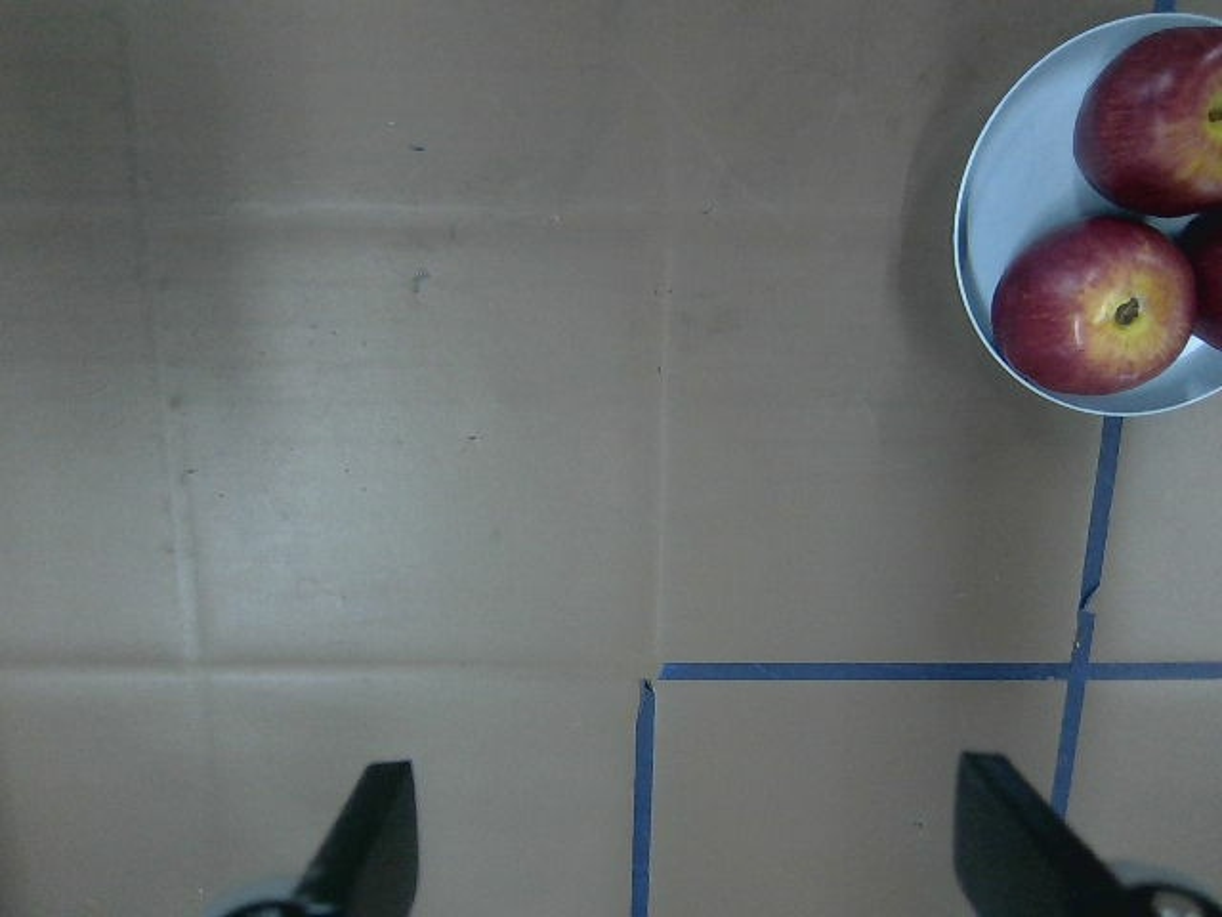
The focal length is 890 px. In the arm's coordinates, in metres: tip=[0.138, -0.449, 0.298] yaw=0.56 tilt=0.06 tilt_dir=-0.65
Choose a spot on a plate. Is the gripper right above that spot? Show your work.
Plate: pixel (1024, 190)
Spot straight below the gripper: (631, 483)
Gap right in the picture ≈ 0.191 m
Gap up in the picture ≈ 0.140 m
Picture right, in the arm's axes = (cos(yaw), sin(yaw)) = (cos(0.56), sin(0.56)) = (0.847, 0.531)
Picture up, in the arm's axes = (-sin(yaw), cos(yaw)) = (-0.531, 0.847)
Move = gap right × picture right + gap up × picture up = 0.191 × (0.847, 0.531) + 0.140 × (-0.531, 0.847) = (0.087, 0.220) m
Target = tip + move = (0.138, -0.449) + (0.087, 0.220) = (0.225, -0.229) m
Distance to move = √(0.087² + 0.220²) = 0.237 m
Lined up (within 0.02 m)? 0.237 ≥ 0.02, so no
